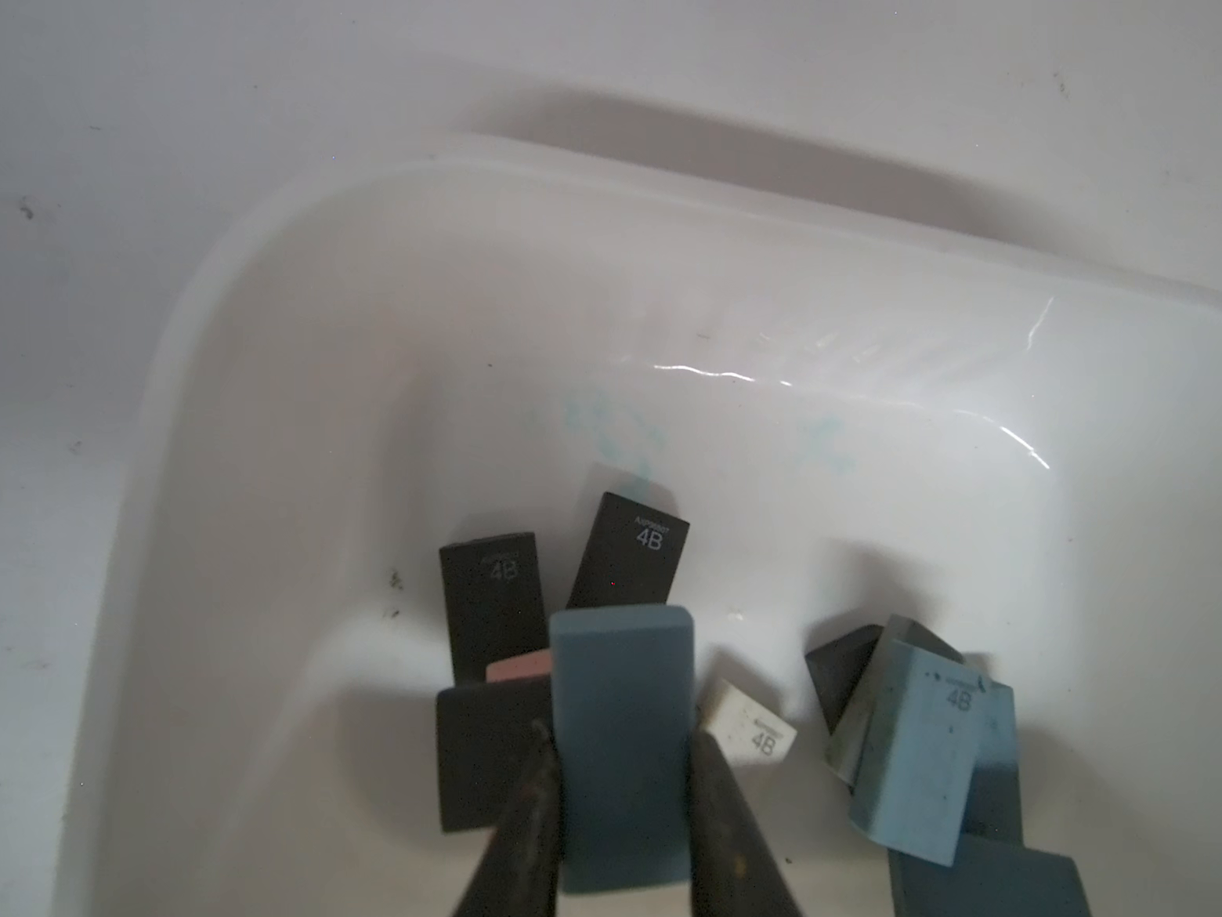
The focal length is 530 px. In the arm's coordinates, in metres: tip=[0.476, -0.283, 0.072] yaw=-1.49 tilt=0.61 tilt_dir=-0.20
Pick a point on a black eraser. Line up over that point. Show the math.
Black eraser: pixel (482, 716)
Where the gripper would land: (618, 758)
Offset right in the picture ≈ -0.025 m
Offset up in the picture ≈ 0.003 m
Picture right, in the arm's axes = (cos(yaw), sin(yaw)) = (cos(-1.49), sin(-1.49)) = (0.081, -0.997)
Picture up, in the arm's axes = (-sin(yaw), cos(yaw)) = (0.997, 0.081)
Move = offset right × picture right + offset up × picture up = -0.025 × (0.081, -0.997) + 0.003 × (0.997, 0.081) = (0.001, 0.025) m
Target = tip + move = (0.476, -0.283) + (0.001, 0.025) = (0.477, -0.258) m
Length of the move = √(0.001² + 0.025²) = 0.025 m
Lined up already (within 0.02 m)? 0.025 ≥ 0.02, so no
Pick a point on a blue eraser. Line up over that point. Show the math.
Blue eraser: pixel (623, 651)
Where the gripper would land: (618, 758)
Offset right in the picture ≈ -0.001 m
Offset up in the picture ≈ 0.020 m
Picture right, in the arm's axes = (cos(yaw), sin(yaw)) = (cos(-1.49), sin(-1.49)) = (0.081, -0.997)
Picture up, in the arm's axes = (-sin(yaw), cos(yaw)) = (0.997, 0.081)
Move = offset right × picture right + offset up × picture up = -0.001 × (0.081, -0.997) + 0.020 × (0.997, 0.081) = (0.020, 0.003) m
Target = tip + move = (0.476, -0.283) + (0.020, 0.003) = (0.496, -0.280) m
Length of the move = √(0.020² + 0.003²) = 0.02022 m
Lined up already (within 0.02 m)? 0.02022 ≥ 0.02, so no
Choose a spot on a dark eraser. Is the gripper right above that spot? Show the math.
Dark eraser: pixel (634, 546)
Where the gripper would land: (618, 758)
Offset right in the picture ≈ 0.013 m
Offset up in the picture ≈ 0.034 m
Picture right, in the arm's axes = (cos(yaw), sin(yaw)) = (cos(-1.49), sin(-1.49)) = (0.081, -0.997)
Picture up, in the arm's axes = (-sin(yaw), cos(yaw)) = (0.997, 0.081)
Move = offset right × picture right + offset up × picture up = 0.013 × (0.081, -0.997) + 0.034 × (0.997, 0.081) = (0.035, -0.010) m
Target = tip + move = (0.476, -0.283) + (0.035, -0.010) = (0.511, -0.293) m
Length of the move = √(0.035² + (-0.010)²) = 0.036 m
Lined up (within 0.02 m)? 0.036 ≥ 0.02, so no
